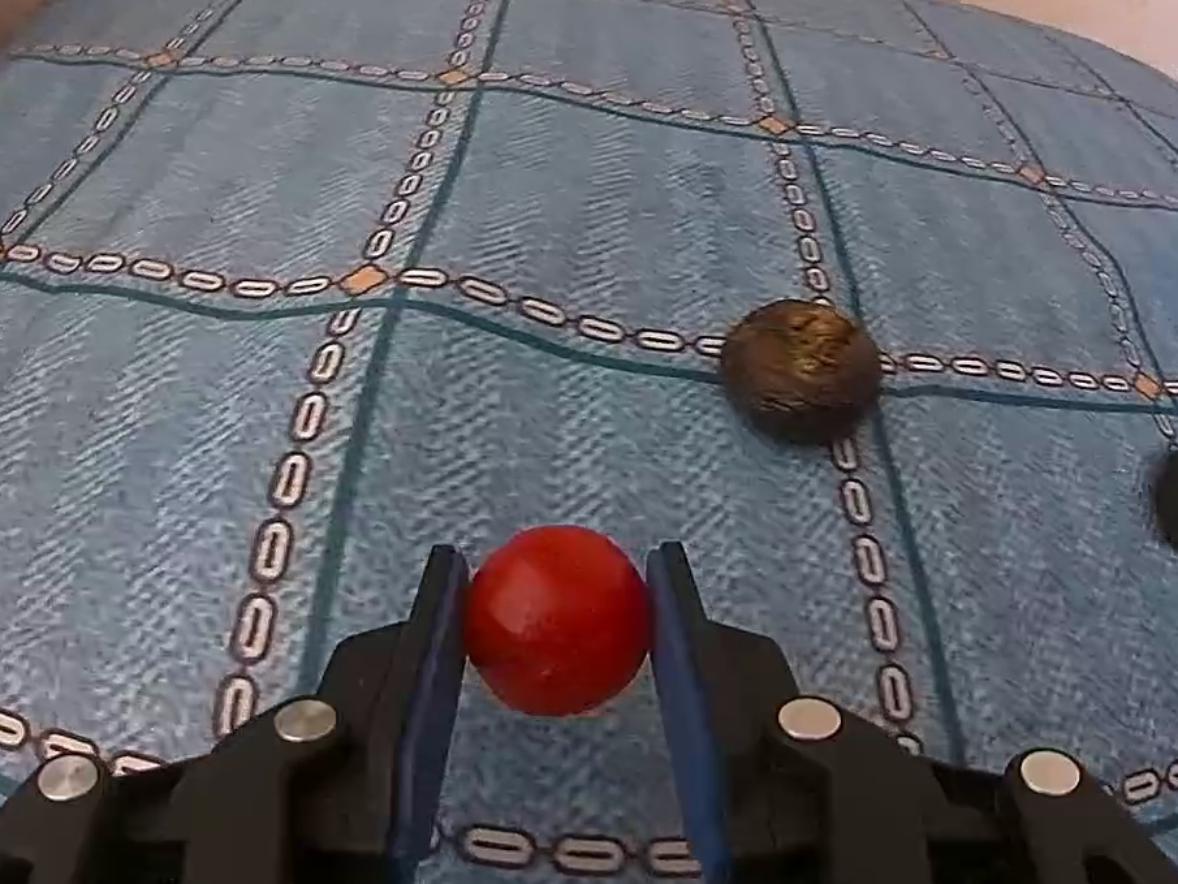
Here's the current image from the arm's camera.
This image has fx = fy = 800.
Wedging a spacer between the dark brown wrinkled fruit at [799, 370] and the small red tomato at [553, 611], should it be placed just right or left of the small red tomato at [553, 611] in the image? right
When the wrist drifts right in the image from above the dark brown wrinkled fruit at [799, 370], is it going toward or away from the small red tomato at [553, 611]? away from
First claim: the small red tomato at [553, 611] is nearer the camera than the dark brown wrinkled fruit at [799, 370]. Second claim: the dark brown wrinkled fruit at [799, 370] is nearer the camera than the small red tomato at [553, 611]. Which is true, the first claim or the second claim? the first claim
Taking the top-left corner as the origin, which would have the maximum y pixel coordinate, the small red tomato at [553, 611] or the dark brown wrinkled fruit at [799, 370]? the small red tomato
